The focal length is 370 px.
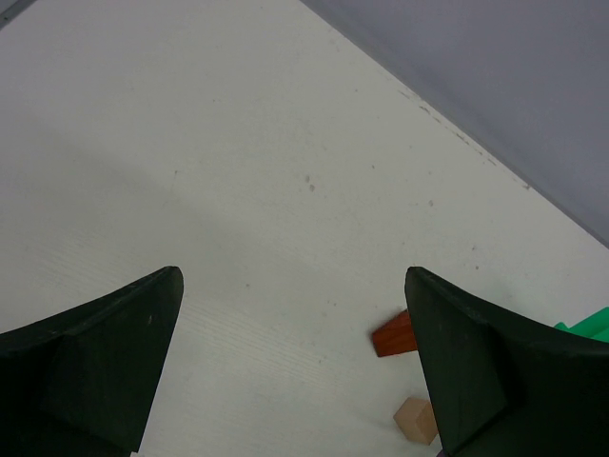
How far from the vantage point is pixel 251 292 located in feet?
1.15

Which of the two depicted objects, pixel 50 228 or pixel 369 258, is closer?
pixel 50 228

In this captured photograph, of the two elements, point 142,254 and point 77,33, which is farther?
point 77,33

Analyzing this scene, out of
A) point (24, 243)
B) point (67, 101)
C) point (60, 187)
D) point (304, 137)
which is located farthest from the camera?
point (304, 137)

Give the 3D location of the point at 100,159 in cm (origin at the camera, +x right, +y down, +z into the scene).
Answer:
(-18.3, -6.3, 32.0)

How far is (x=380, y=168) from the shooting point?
47.7 cm

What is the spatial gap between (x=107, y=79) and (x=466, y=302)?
374mm

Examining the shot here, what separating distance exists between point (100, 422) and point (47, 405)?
23mm

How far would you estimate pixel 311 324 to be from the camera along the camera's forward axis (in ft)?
1.21

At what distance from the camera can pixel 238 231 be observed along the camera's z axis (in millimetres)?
361

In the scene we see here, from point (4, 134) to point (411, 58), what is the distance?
0.50 meters

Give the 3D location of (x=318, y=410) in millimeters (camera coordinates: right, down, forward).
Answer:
(7, 168, 346)

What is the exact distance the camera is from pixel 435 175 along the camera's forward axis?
52.5cm

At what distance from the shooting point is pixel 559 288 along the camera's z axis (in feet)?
1.95

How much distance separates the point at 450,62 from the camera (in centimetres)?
53.2

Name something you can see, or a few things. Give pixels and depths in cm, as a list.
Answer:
- light tan block [416, 420]: 36.0 cm

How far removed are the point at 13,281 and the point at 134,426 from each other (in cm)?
22.8

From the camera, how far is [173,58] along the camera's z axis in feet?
1.26
